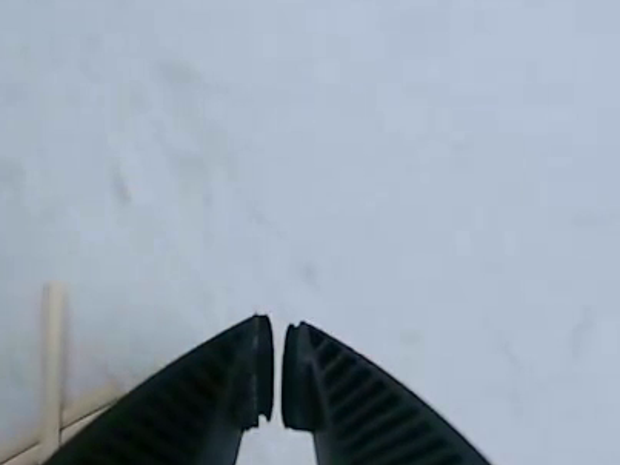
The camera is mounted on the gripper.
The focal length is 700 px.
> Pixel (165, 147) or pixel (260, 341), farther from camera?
pixel (165, 147)
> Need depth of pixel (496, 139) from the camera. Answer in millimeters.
206
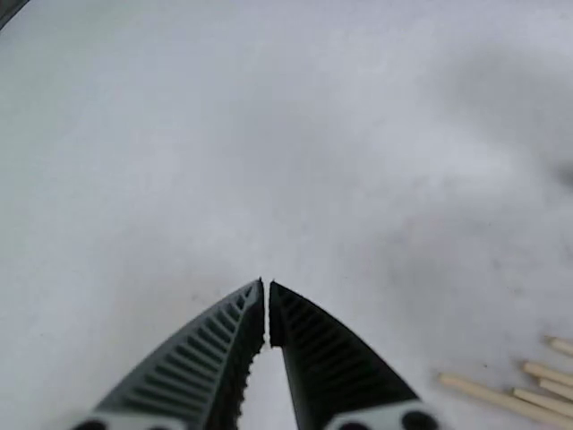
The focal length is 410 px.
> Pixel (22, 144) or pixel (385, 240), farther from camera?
pixel (22, 144)
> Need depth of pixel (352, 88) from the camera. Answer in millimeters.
254
